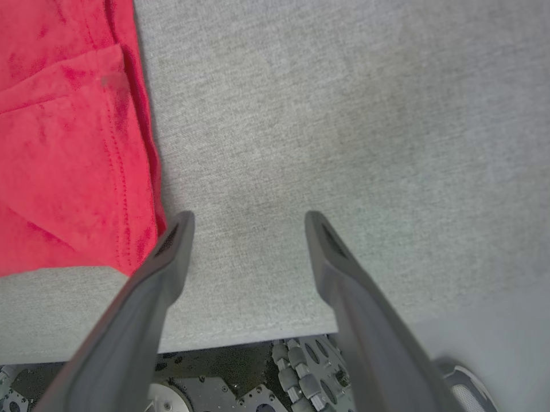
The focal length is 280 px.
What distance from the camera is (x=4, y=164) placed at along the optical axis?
0.130m

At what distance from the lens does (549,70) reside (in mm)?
120

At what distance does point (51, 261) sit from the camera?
5.32 inches

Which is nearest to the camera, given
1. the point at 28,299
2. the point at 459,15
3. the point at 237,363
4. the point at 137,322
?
the point at 137,322

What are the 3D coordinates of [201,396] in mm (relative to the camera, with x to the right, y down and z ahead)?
(-102, 267, 382)

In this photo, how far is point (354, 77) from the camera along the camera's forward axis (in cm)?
12.5

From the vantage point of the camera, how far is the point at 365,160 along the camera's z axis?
13.0cm

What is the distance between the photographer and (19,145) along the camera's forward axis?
0.129 meters

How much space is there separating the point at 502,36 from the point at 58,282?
25.3 centimetres

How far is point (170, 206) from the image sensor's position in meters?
0.139

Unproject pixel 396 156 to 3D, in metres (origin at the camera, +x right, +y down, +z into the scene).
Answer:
(0.053, -0.022, 0.129)

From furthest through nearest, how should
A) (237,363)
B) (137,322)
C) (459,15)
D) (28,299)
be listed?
(237,363), (28,299), (459,15), (137,322)

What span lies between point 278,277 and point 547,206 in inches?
4.74

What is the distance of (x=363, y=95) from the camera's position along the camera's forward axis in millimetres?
126

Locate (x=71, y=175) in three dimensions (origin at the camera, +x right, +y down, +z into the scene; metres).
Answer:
(-0.100, -0.015, 0.128)

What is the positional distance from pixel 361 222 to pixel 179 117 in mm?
100

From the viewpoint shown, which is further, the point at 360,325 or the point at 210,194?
the point at 210,194

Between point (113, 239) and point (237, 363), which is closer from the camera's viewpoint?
point (113, 239)

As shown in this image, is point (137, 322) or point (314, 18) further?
point (314, 18)

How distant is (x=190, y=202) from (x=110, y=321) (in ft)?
0.270

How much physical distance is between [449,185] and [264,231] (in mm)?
84

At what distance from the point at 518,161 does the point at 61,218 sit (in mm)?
210

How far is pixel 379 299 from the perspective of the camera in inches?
2.85
